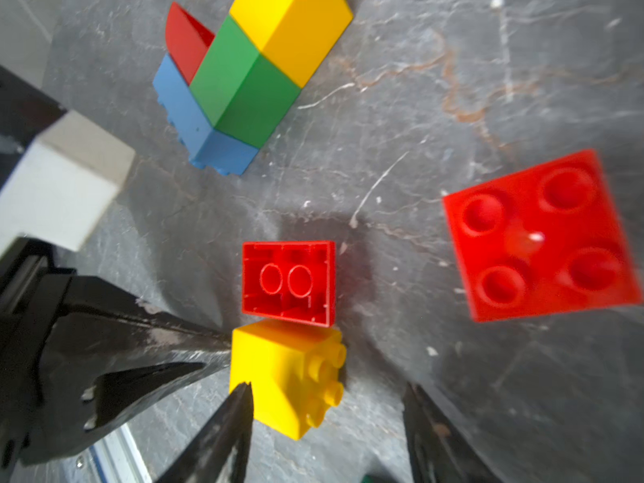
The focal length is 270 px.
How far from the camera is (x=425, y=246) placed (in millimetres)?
108

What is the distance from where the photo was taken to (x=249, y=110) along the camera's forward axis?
0.13 m

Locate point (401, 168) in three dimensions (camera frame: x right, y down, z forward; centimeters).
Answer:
(3.4, -2.9, 11.4)

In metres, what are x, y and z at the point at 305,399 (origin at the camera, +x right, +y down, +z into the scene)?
(-0.006, 0.056, 0.103)

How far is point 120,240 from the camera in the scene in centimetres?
24.0

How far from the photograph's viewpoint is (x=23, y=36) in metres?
0.39

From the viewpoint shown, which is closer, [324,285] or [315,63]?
[324,285]

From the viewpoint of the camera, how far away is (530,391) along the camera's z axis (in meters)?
0.09

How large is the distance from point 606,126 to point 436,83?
56 millimetres

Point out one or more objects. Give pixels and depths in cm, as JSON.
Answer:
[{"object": "red four-stud brick", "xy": [540, 238], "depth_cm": 5.9}, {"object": "yellow brick", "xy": [281, 372], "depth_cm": 10.4}, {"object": "upturned red brick", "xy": [290, 282], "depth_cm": 11.6}]

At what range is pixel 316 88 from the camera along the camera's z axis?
0.450 ft

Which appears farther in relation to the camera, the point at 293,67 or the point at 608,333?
the point at 293,67

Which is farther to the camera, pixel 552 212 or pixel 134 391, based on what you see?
pixel 134 391

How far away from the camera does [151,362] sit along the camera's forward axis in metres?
0.13

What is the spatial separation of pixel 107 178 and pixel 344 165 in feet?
0.29

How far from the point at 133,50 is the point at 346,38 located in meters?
0.21

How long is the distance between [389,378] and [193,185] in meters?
0.17

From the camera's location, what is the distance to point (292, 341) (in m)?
0.11
